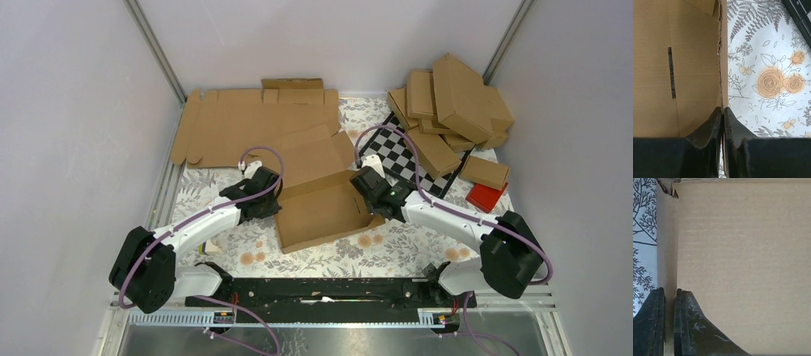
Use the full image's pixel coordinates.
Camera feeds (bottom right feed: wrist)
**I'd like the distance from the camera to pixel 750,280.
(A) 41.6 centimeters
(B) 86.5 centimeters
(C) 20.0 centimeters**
C

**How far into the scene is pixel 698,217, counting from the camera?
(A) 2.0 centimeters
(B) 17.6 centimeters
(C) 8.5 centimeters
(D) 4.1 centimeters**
B

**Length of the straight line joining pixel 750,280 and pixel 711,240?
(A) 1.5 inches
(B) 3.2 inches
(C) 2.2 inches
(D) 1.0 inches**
A

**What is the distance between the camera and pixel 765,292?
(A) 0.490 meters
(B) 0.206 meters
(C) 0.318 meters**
B

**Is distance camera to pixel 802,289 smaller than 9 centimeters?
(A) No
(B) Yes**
A

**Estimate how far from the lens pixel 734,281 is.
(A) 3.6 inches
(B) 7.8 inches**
B

